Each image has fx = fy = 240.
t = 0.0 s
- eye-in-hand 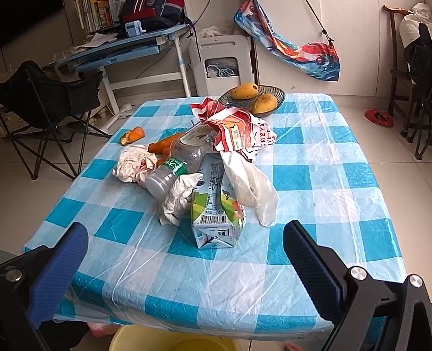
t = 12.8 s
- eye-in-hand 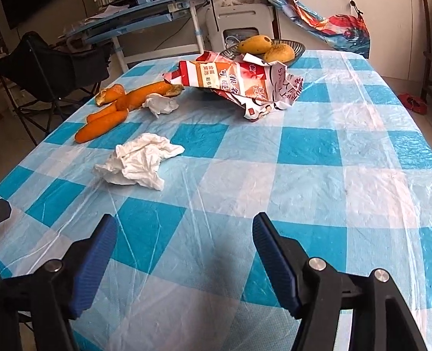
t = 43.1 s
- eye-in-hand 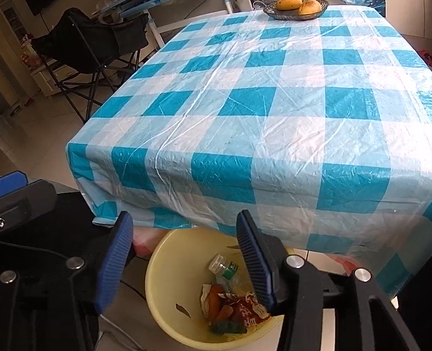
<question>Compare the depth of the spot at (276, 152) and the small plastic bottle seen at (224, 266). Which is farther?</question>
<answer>Farther: the small plastic bottle seen at (224, 266)</answer>
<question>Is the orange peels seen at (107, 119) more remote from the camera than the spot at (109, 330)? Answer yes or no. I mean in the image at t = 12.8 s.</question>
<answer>Yes.</answer>
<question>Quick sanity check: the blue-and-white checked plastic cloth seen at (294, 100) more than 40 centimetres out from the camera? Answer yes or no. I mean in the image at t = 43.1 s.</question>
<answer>No.</answer>
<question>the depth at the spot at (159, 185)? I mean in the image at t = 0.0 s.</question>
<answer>About 29.2 centimetres.</answer>
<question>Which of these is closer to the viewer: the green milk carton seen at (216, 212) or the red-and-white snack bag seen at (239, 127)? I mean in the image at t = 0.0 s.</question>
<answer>The green milk carton is nearer.</answer>
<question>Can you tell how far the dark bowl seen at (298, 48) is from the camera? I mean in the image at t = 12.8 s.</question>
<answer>Maybe 34.0 centimetres.</answer>
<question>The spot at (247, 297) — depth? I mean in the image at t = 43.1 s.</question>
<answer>I'd say 39.9 centimetres.</answer>
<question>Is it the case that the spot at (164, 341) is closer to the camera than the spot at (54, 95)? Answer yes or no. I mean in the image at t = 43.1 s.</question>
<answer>Yes.</answer>
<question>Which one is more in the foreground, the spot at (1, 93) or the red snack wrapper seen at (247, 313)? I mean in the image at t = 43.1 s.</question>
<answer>Should be the red snack wrapper seen at (247, 313).</answer>
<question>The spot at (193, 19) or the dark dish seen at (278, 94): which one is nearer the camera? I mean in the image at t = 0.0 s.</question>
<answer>The dark dish seen at (278, 94).</answer>
